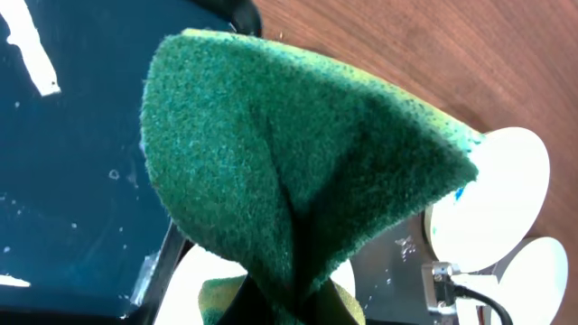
Depth estimate for the spot at pixel [37, 116], please. [m]
0.196 m
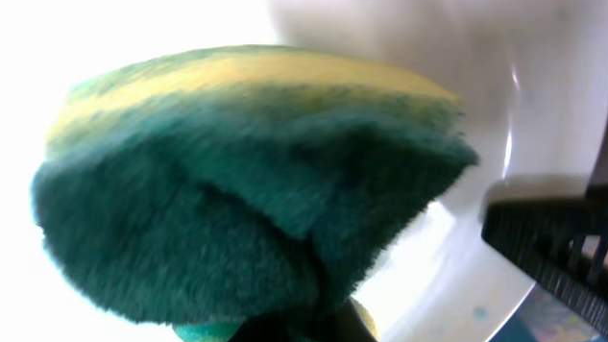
Depth estimate for the sponge at [237, 190], please. [m]
0.072 m
